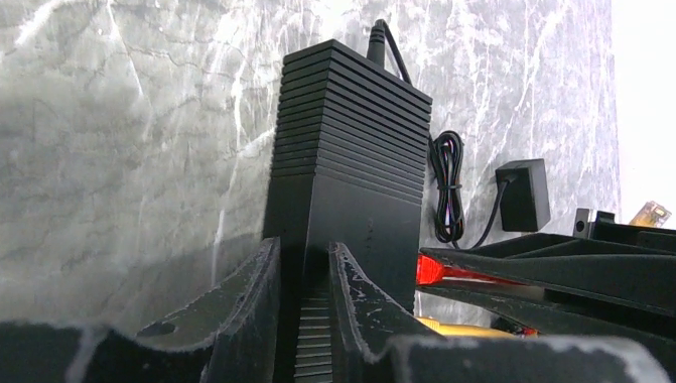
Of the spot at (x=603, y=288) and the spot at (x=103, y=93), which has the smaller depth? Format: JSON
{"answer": "spot at (x=103, y=93)"}
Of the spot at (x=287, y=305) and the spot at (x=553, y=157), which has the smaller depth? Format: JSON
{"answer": "spot at (x=287, y=305)"}
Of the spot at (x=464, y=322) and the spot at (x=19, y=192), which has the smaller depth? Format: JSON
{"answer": "spot at (x=19, y=192)"}
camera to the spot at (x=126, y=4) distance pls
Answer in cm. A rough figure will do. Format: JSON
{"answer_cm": 13}
